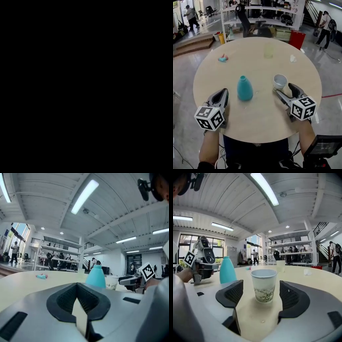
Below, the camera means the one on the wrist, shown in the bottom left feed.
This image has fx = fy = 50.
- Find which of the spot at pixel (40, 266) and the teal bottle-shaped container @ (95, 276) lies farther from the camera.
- The spot at pixel (40, 266)
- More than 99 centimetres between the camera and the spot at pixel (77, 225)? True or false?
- True
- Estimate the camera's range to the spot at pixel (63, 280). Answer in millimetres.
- Roughly 358 millimetres
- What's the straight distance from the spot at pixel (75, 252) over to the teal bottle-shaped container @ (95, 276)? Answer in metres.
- Roughly 2.340 metres
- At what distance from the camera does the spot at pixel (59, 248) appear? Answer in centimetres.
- Roughly 199.2 centimetres
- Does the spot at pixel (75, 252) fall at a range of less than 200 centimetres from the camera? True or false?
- False
